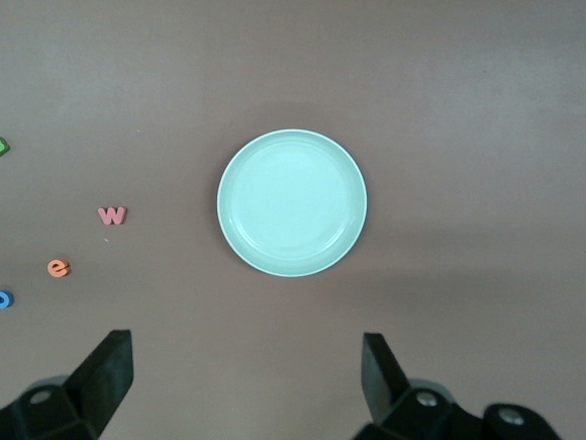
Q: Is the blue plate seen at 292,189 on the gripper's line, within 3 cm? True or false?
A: false
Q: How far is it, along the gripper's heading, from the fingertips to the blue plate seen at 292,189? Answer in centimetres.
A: Roughly 37.8 cm ahead of the tips.
